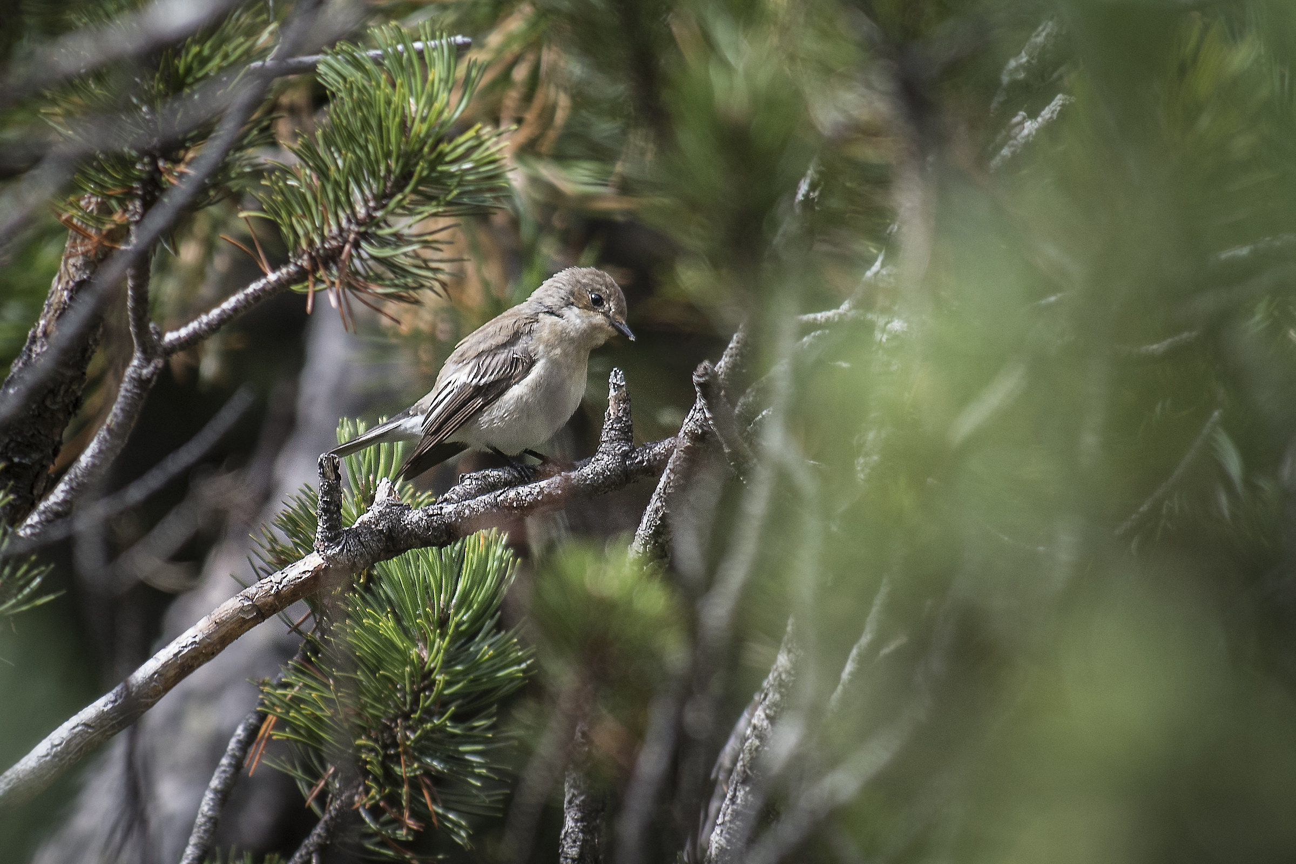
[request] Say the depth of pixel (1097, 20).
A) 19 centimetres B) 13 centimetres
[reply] B)
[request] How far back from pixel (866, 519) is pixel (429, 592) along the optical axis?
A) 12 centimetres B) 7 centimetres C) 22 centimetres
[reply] B)
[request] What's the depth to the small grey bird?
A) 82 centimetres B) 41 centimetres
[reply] B)
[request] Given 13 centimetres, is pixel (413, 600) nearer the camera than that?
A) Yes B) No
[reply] B)
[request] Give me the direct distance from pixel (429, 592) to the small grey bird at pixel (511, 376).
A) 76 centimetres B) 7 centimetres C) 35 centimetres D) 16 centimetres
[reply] D)
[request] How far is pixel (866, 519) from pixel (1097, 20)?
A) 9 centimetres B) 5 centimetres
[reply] A)
